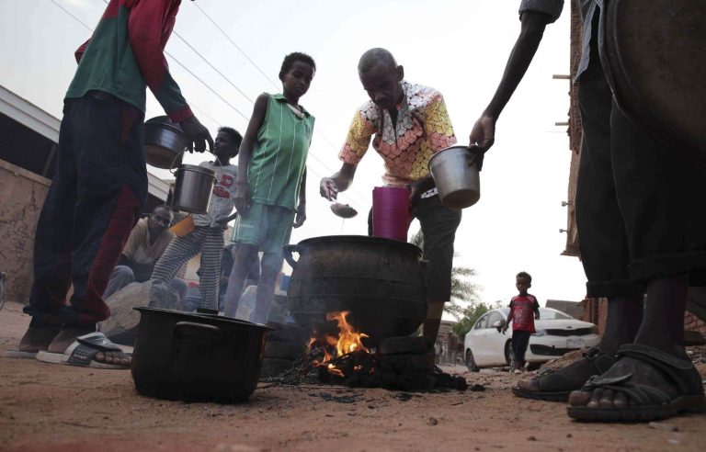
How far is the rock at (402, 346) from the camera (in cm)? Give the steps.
Opposite edges: (378, 346), (433, 344)
Actual size ≈ 33.9 cm
Apparent size = √((433 - 378)² + (346 - 344)²) = 55 px
Focal length ≈ 500 px
Distance = focal length × actual size / apparent size = 500 × 33.9 / 55 = 308.2 cm
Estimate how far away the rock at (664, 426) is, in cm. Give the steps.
Opposite edges: (647, 424), (680, 430)
Actual size ≈ 9.7 cm
Apparent size = √((680 - 647)² + (430 - 424)²) = 34 px
Distance = focal length × actual size / apparent size = 500 × 9.7 / 34 = 142.6 cm
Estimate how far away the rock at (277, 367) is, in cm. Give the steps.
Opposite edges: (261, 362), (293, 364)
Actual size ≈ 20.7 cm
Apparent size = √((293 - 261)² + (364 - 362)²) = 32 px
Distance = focal length × actual size / apparent size = 500 × 20.7 / 32 = 323.4 cm
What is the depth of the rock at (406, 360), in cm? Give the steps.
Opposite edges: (378, 362), (434, 361)
Actual size ≈ 33.7 cm
Apparent size = √((434 - 378)² + (362 - 361)²) = 56 px
Distance = focal length × actual size / apparent size = 500 × 33.7 / 56 = 300.9 cm
